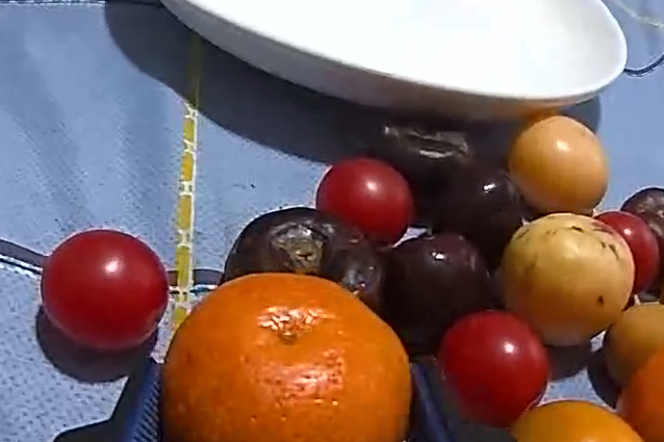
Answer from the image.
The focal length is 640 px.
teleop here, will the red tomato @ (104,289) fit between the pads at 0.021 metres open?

No.

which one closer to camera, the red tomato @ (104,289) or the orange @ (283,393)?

orange

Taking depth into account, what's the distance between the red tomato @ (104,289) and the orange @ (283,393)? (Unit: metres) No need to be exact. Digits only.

0.06

